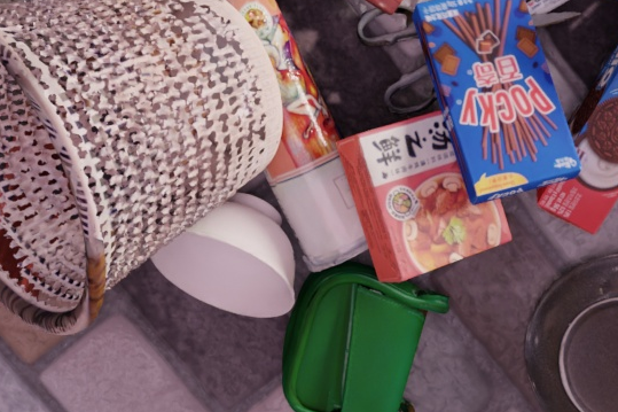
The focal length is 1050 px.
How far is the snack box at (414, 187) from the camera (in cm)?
80.6
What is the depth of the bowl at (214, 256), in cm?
81.8
